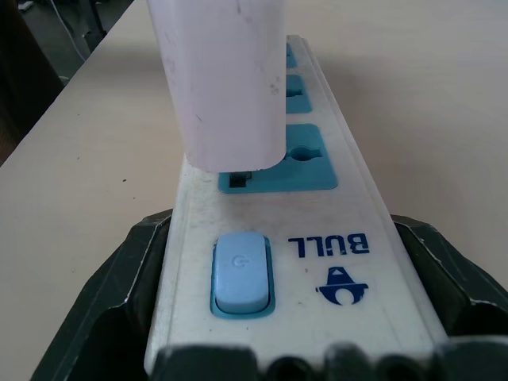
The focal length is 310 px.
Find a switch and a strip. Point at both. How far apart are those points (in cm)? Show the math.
Switch: at (240, 272), depth ≈ 6.5 cm
Strip: at (329, 231), depth ≈ 7.2 cm
Gap across the image ≈ 2.2 cm
Depth gap = 7.2 − 6.5 = 0.7 cm
Straight-line distance = √(gap across the image² + depth gap²) = √(2.2² + 0.7²) = 2.3 cm
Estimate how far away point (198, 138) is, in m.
0.068
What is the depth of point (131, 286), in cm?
6.2
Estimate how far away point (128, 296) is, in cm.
6.0
